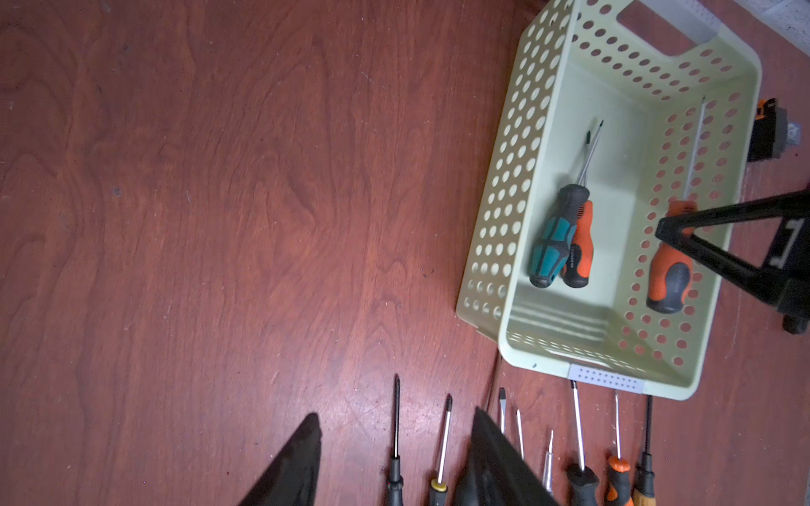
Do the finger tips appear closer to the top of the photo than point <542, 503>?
Yes.
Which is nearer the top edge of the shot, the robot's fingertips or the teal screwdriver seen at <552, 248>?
The teal screwdriver seen at <552, 248> is closer to the top edge than the robot's fingertips.
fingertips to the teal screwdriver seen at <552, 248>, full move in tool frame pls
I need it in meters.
It's 0.142m right, 0.025m down and 0.177m forward.
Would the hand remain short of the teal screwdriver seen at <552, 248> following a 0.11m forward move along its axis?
Yes
